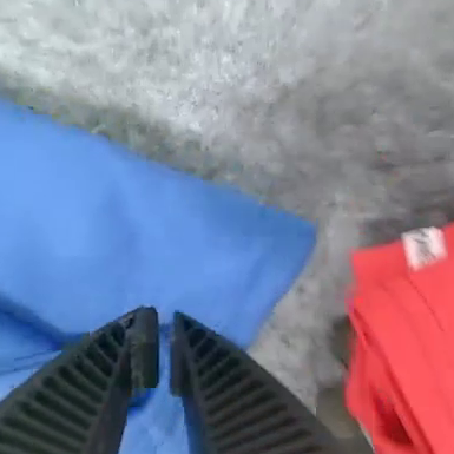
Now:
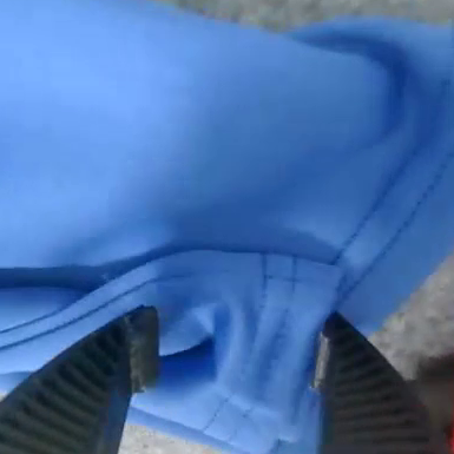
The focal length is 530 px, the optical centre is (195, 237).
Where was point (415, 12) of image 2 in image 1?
[294, 55]
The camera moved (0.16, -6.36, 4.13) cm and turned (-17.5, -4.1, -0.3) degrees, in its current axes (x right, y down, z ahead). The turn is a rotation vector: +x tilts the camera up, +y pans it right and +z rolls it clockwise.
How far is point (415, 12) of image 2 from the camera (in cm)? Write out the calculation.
In image 1: (294, 55)
Lens distortion: small
Without the rotation = (294, 55) rotated by (17.5, 4.1, 0.3) degrees = (357, -160)
Shift in y = -160 - 12 = -172 px
Pixels from centre = -160 - 237 = -397 px
Depth = (focal length · move down - pixels from centre · move ahead) / shift = (530 · (-6.36) - (-397) · 4.13) / (-172) = (-3370.8 - (-1639.61)) / (-172) = -1731.19 / (-172) = 10.1 cm
